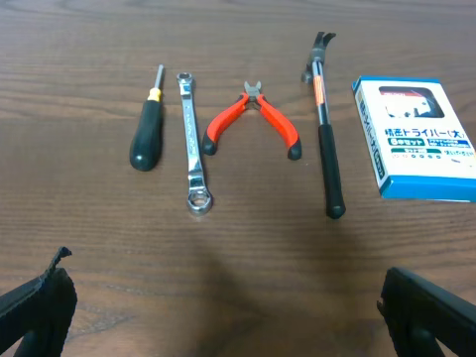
1. How wide is the blue-and-white box at pixel x=424, y=159 where the fingers would close on it?
Around 0.078 m, I'd say.
2. Measure how far the blue-and-white box at pixel x=424, y=159 and the black handle at pixel x=334, y=203 are from each other.
Estimated: 0.082 m.
3. Compute the norm of the vector from the screwdriver at pixel x=145, y=152 to the wrench at pixel x=200, y=198.
The distance is about 0.060 m.
